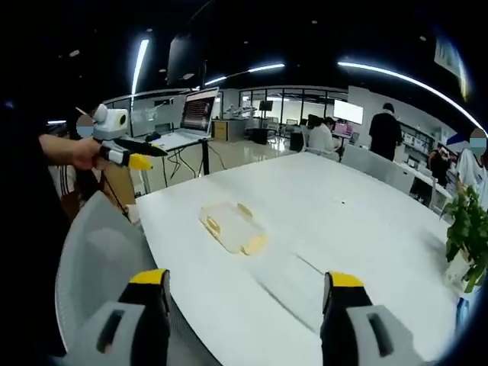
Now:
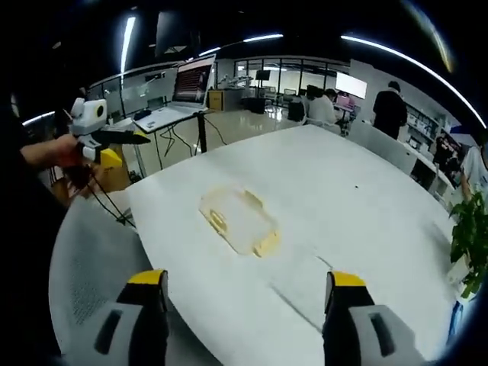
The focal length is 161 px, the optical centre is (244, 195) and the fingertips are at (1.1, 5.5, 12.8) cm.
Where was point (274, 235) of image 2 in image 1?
[261, 238]
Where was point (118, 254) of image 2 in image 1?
[124, 254]
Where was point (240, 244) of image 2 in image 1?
[230, 244]
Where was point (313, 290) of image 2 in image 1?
[295, 284]
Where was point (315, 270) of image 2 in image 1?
[297, 267]
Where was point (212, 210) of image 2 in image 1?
[208, 217]
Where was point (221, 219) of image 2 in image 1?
[216, 224]
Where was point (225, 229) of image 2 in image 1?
[218, 232]
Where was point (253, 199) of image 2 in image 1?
[244, 210]
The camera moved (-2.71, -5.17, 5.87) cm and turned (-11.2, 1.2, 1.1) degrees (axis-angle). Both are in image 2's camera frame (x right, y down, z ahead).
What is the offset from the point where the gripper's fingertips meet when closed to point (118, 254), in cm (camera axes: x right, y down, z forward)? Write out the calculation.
In image 1: (124, 254)
Lens distortion: too large to triangulate
Depth by eye ≈ 20.2 cm
Right of the camera ≈ -22.1 cm
Down from the camera ≈ 10.3 cm
Offset = (right, down, depth) - fingertips = (-22.1, 10.3, 20.2) - (1.1, 5.5, 12.8) = (-23.2, 4.8, 7.4) cm
Would closing now pinch that exact spot? no
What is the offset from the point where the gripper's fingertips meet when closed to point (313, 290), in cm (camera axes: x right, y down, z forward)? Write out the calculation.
In image 1: (295, 284)
Lens distortion: too large to triangulate
Depth by eye ≈ 22.2 cm
Right of the camera ≈ 11.8 cm
Down from the camera ≈ 16.4 cm
Offset = (right, down, depth) - fingertips = (11.8, 16.4, 22.2) - (1.1, 5.5, 12.8) = (10.7, 10.9, 9.4) cm
Would closing now pinch that exact spot? no
